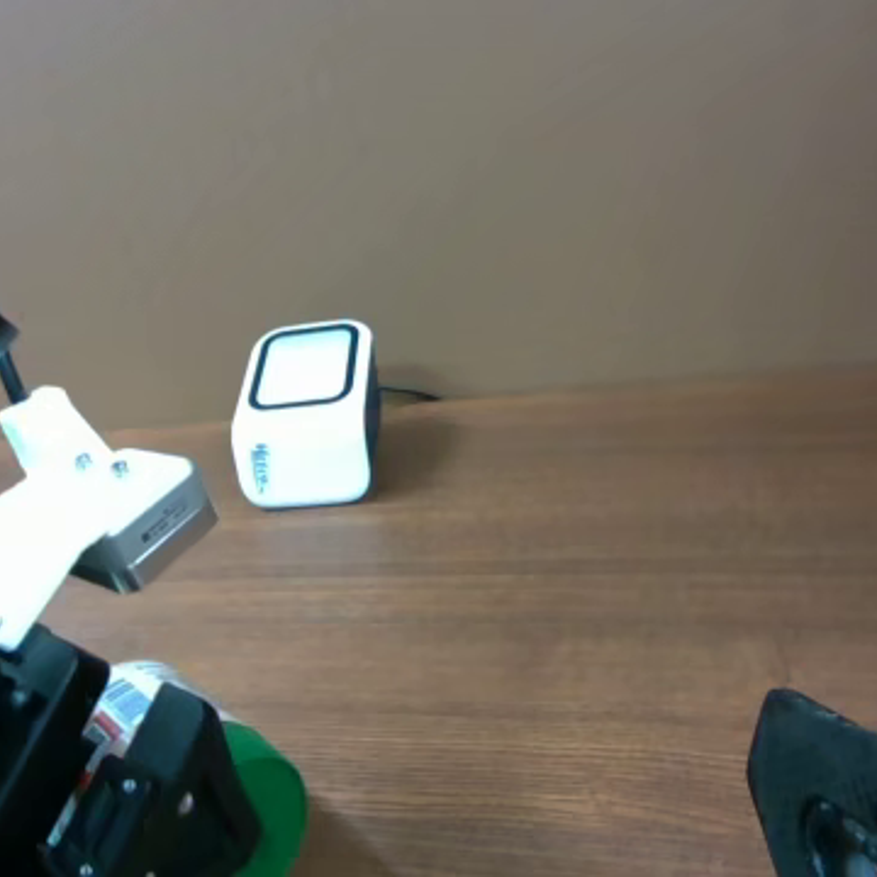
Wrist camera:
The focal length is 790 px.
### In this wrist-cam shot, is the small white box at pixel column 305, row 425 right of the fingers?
nope

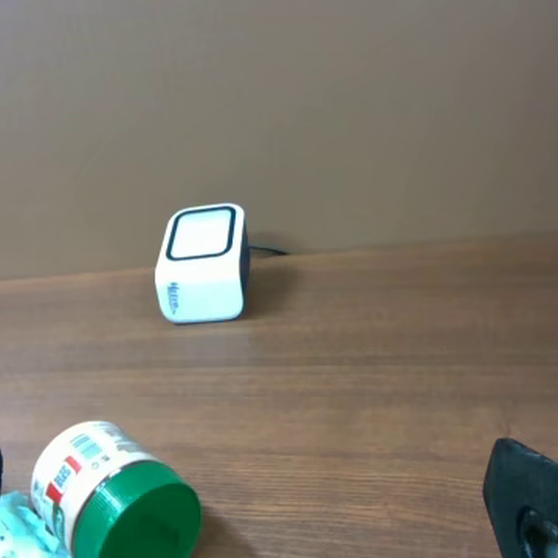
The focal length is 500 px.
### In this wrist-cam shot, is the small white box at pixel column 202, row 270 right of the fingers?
nope

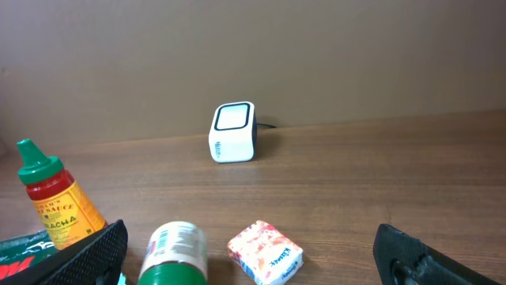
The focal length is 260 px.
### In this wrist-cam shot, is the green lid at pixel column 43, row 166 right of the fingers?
nope

